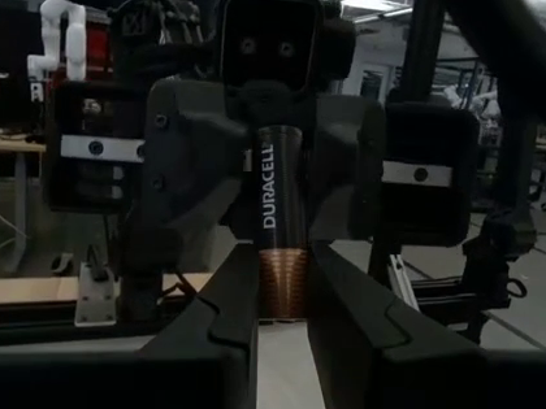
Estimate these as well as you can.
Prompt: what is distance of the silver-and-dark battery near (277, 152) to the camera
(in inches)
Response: 4.3 in

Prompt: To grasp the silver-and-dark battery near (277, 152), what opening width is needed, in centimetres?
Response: 1.1 cm

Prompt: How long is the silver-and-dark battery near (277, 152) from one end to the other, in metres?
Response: 0.048 m

